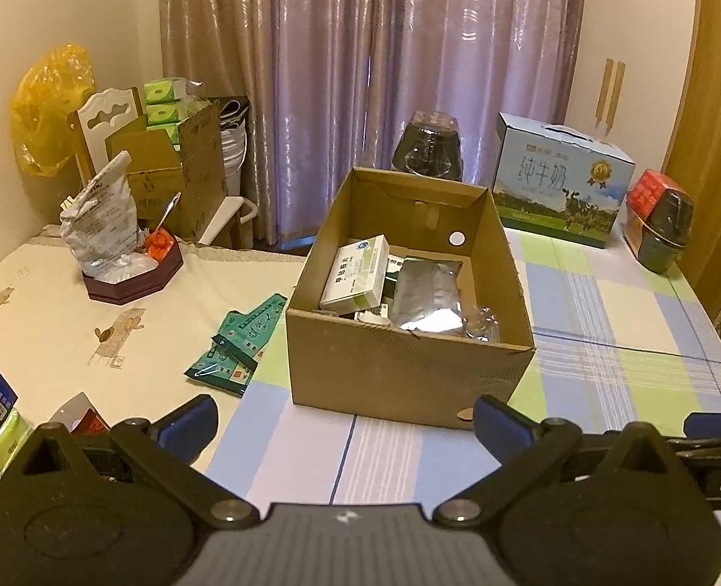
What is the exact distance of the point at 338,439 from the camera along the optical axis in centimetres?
36.1

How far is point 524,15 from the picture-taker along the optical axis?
1.13 m

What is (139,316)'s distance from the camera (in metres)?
0.85

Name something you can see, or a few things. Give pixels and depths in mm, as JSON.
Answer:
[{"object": "crumpled bag", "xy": [103, 227], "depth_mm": 896}, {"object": "open cardboard box", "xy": [396, 369], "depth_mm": 328}, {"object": "silver foil pouch", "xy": [427, 295], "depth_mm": 423}, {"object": "milk gift box", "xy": [561, 186], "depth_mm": 638}, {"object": "white-green medicine box", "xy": [357, 274], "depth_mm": 475}]

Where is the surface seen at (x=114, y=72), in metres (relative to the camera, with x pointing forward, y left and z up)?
(1.296, 1.094, 1.007)

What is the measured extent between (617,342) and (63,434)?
0.63 meters

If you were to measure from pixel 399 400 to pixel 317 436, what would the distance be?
0.09 meters

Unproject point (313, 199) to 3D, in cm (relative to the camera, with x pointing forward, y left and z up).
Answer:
(182.2, 22.4, 44.9)

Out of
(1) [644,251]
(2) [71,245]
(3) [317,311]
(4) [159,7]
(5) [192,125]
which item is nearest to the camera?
(3) [317,311]

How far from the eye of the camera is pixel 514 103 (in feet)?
4.44

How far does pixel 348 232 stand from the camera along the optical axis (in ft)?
2.02

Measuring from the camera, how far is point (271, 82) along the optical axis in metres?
1.46

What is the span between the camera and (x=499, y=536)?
51 millimetres

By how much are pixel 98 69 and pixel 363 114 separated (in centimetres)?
119.3

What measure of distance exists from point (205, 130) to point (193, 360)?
0.81m

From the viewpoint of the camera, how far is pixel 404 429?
37.5 centimetres

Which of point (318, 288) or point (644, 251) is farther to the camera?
point (644, 251)
